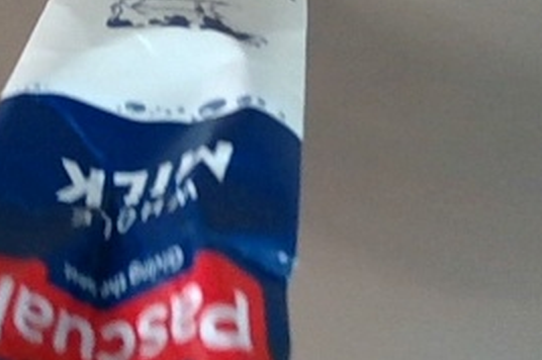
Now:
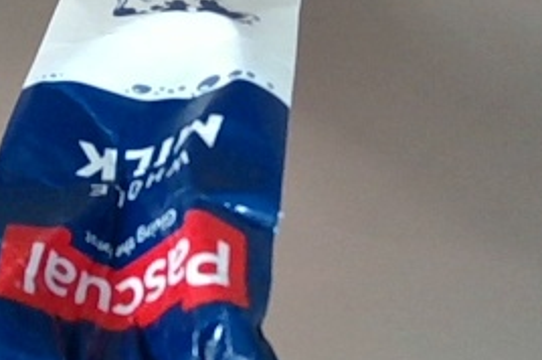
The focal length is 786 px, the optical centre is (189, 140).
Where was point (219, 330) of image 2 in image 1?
moved
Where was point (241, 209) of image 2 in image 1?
moved
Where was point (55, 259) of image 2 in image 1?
moved
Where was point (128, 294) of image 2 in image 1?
moved
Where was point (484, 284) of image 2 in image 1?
out of view
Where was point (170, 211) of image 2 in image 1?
moved
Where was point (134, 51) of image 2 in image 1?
moved
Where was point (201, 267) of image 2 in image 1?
moved
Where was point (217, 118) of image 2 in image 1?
moved
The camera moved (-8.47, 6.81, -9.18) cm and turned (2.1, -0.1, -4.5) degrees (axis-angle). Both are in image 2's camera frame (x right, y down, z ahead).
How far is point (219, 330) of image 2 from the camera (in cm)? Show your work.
In image 1: it moved, so can't triangulate
Depth ≈ 12.7 cm
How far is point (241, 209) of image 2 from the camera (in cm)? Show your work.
In image 1: it moved, so can't triangulate
Depth ≈ 14.4 cm
